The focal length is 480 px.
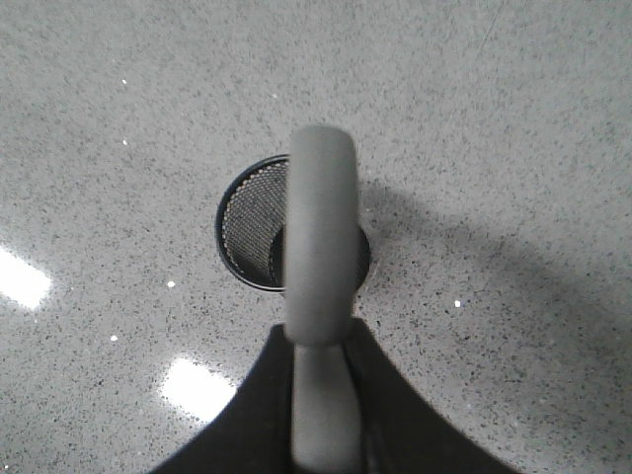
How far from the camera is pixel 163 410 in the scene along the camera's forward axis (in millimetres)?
374

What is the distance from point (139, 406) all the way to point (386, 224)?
9.42 inches

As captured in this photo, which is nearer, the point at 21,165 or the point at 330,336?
the point at 330,336

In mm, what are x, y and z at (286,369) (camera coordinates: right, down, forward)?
(-6, 26, 90)

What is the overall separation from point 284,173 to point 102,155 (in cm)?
23.7

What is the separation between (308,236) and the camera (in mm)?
70

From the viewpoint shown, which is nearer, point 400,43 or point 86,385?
point 86,385

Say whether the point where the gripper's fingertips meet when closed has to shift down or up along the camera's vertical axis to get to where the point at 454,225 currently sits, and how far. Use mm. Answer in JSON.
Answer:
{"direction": "up", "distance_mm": 33}

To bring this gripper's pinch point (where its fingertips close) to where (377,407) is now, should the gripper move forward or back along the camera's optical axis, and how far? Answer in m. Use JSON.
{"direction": "back", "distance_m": 0.041}

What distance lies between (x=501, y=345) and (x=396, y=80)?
0.771 ft

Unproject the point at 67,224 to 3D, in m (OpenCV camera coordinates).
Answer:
(-0.233, -0.002, 0.451)

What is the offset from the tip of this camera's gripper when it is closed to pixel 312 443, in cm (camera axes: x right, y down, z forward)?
(-0.2, 0.3, -3.8)

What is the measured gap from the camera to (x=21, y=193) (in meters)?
0.475

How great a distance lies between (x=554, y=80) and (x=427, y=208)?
0.147m

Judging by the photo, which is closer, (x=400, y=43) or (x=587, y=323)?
(x=587, y=323)

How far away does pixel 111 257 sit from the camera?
1.409 feet

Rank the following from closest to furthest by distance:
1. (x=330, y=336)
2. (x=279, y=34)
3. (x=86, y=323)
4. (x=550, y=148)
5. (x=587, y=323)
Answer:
(x=330, y=336) < (x=587, y=323) < (x=550, y=148) < (x=86, y=323) < (x=279, y=34)

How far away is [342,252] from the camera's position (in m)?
0.070

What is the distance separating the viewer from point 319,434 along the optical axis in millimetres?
79

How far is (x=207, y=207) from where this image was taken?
0.425 m

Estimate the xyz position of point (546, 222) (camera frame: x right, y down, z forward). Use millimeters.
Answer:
(166, -3, 357)

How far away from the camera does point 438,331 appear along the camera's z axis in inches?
13.71

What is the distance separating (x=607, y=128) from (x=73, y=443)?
1.565 feet

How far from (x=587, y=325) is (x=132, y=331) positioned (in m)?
0.343

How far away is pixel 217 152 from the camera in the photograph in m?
0.441

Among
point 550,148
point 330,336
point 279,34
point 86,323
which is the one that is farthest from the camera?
point 279,34

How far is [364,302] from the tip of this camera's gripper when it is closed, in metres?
0.253
